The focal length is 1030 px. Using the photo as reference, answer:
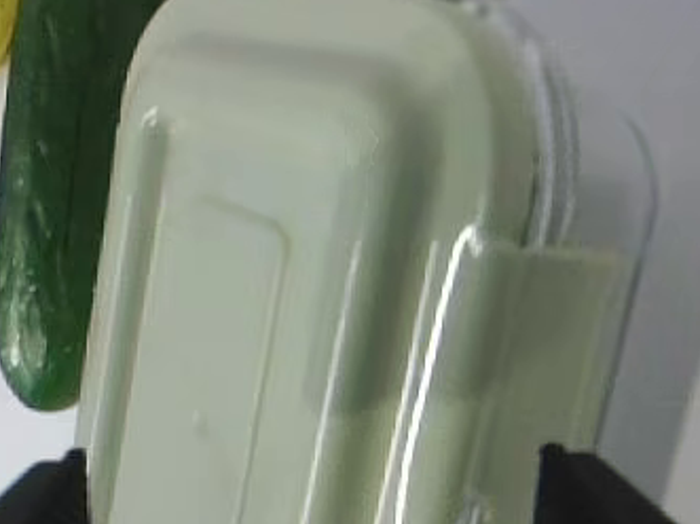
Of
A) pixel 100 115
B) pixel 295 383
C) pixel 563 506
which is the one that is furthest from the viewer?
pixel 100 115

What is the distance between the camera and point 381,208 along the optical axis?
0.137 m

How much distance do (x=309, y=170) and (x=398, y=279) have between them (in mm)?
23

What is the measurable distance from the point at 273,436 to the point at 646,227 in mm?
72

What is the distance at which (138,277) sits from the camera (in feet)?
0.614

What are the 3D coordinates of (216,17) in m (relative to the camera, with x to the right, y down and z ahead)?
(-0.022, -0.041, 0.176)

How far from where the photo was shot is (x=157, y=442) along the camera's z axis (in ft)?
0.594

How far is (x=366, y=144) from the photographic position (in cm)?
14.0

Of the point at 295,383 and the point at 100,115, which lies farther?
the point at 100,115

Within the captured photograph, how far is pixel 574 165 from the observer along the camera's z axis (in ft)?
0.446

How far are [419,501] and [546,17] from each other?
0.330 feet

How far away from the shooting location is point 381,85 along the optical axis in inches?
5.56

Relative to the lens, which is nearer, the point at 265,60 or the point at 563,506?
the point at 563,506

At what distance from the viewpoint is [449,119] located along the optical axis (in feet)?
0.442

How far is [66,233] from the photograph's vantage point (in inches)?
11.17

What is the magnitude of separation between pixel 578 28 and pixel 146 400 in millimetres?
102

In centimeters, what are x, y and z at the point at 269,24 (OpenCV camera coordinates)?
(-1.3, -3.7, 16.5)

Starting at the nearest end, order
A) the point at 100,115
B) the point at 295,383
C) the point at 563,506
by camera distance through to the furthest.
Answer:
the point at 563,506 → the point at 295,383 → the point at 100,115

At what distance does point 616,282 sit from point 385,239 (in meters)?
0.034

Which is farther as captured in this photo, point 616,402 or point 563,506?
point 616,402

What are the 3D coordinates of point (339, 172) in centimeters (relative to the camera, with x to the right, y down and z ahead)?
(-0.1, -1.2, 14.3)

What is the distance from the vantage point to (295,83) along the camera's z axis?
154 mm

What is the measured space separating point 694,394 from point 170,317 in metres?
0.088
